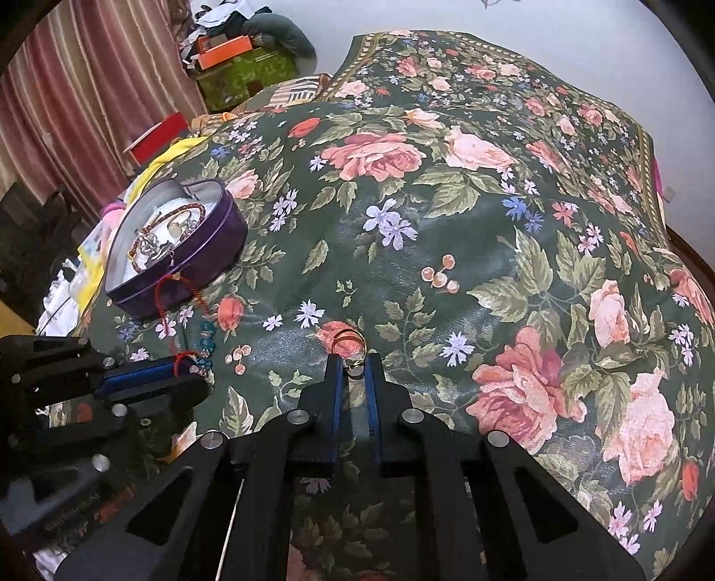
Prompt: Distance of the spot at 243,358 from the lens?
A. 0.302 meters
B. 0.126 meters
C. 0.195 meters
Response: B

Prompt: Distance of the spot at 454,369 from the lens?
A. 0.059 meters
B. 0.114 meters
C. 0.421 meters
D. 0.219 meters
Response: B

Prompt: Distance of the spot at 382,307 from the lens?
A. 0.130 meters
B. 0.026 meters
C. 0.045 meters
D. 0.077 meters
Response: A

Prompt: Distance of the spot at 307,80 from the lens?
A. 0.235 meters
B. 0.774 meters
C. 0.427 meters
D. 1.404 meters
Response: B

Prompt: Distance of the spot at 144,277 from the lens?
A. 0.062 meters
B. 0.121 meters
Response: B

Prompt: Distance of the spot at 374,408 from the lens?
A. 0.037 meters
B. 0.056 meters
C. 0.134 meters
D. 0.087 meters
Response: D

